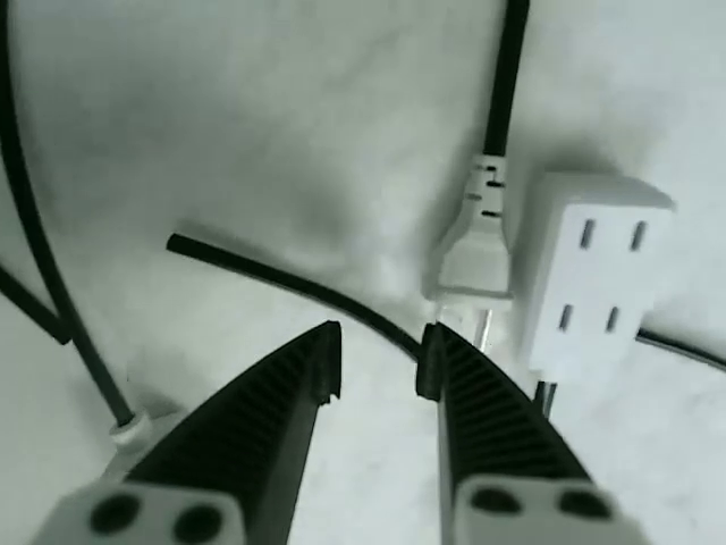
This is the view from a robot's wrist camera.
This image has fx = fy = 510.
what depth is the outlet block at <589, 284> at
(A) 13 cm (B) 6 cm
A
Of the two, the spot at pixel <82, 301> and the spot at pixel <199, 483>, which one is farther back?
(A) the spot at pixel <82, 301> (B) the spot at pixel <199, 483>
A
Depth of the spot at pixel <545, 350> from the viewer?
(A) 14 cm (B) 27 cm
A
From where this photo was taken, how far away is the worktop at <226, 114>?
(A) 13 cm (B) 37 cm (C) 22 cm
A
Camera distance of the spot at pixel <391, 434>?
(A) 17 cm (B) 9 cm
A
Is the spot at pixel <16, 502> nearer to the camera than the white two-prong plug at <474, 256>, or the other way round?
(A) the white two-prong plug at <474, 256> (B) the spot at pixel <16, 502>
A
